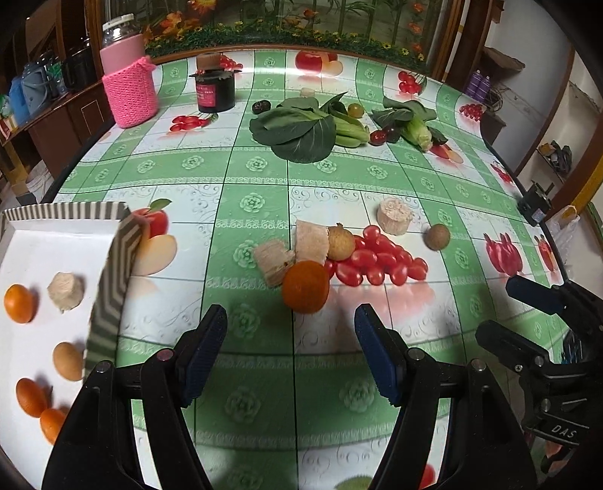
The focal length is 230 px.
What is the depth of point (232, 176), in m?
0.20
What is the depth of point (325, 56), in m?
0.32
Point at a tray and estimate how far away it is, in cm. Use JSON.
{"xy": [91, 240], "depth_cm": 14.5}
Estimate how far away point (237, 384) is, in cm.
11.4
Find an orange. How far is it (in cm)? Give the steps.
Location: (304, 291)
Opposite edges: (302, 313), (309, 260)
Size in pixels = √((309 - 302)² + (313 - 260)²) = 53 px
Physical size ≈ 3.0 cm
Depth = focal length × physical size / size in pixels = 230 × 3.0 / 53 = 13.0 cm
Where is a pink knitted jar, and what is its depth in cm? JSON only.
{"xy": [128, 87], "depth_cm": 20.5}
